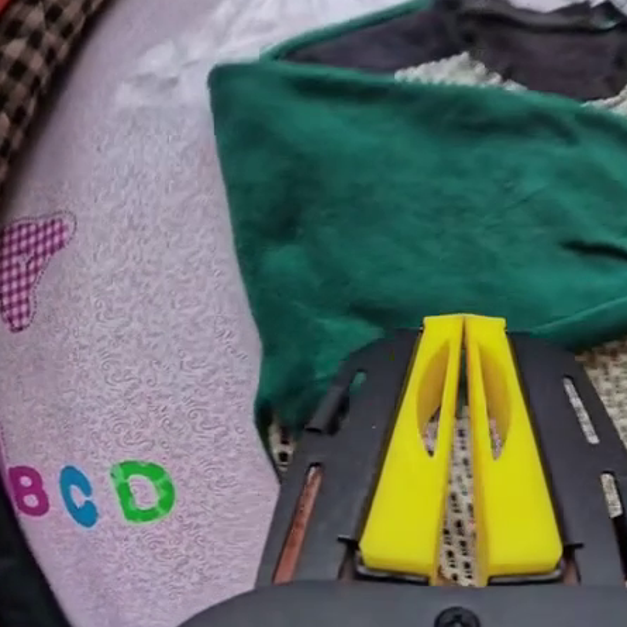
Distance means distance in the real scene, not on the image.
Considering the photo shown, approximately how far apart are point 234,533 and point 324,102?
294 mm

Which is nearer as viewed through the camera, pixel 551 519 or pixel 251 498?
pixel 551 519

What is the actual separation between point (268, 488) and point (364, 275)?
0.508ft

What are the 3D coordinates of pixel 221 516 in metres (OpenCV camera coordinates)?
(-0.070, 0.135, 0.256)

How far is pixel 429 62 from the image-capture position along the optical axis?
0.271m

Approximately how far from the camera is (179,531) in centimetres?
25.1

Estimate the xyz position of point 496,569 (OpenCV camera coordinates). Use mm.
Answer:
(28, 44, 54)

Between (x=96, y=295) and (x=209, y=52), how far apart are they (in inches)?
8.10

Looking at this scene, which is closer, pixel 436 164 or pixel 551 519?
pixel 551 519

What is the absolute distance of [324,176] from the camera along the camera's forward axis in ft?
0.799

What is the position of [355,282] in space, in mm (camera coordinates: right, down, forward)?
(25, -19, 240)

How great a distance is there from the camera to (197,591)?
0.806 ft

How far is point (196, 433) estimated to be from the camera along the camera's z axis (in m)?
0.262

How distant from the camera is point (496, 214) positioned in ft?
0.800

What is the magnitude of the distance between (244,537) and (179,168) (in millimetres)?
260

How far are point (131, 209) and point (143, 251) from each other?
0.034 meters

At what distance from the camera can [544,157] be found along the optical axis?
0.247 metres

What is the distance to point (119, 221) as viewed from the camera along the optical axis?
0.281m

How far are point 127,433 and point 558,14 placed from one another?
51.7cm

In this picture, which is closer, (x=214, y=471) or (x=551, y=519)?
(x=551, y=519)

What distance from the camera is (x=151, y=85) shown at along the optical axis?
11.55 inches
